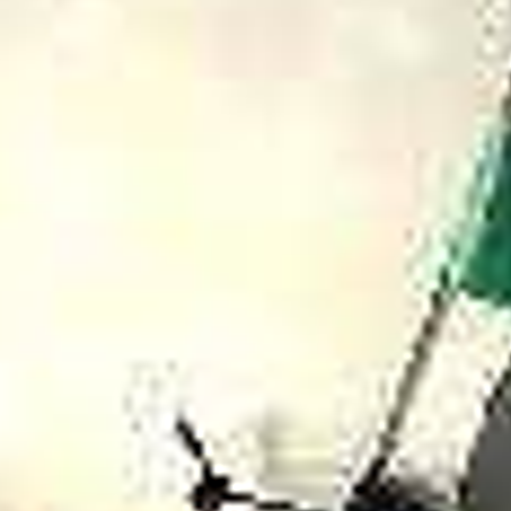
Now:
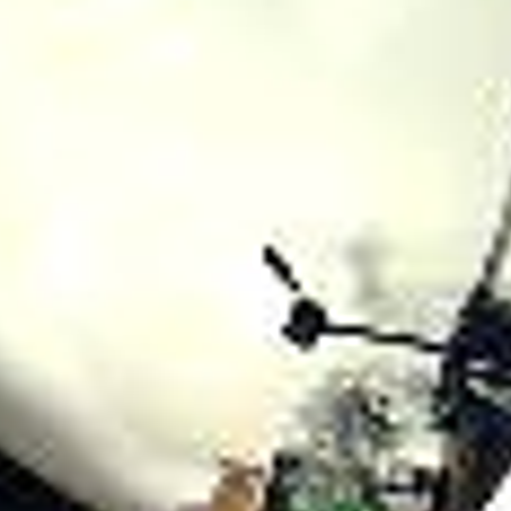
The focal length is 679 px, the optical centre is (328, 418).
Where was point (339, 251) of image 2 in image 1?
[240, 428]
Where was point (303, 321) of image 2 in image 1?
[208, 491]
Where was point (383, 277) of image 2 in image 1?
[283, 454]
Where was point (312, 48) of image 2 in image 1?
[235, 246]
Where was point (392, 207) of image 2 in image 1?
[292, 391]
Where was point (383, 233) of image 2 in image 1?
[284, 414]
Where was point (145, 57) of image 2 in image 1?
[85, 236]
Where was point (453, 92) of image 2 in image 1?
[355, 293]
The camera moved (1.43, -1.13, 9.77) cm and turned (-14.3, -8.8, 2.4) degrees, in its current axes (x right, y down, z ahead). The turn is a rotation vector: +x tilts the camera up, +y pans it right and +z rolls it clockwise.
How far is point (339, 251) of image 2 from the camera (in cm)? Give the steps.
Match in image 1: (240, 428)
Lens distortion: small
Corrected for the turn = (240, 428) rotated by (14.3, 8.8, -2.4) degrees = (341, 257)
Shift in y = 257 - 251 = 6 px, too small to triangulate
Depth by eye ≈ 131.3 cm
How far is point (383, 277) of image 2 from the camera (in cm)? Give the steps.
Match in image 1: (283, 454)
Lens distortion: small
Corrected for the turn = (283, 454) rotated by (14.3, 8.8, -2.4) degrees = (386, 282)
Shift in y = 282 - 277 = 5 px, too small to triangulate
Depth by eye ≈ 135.3 cm
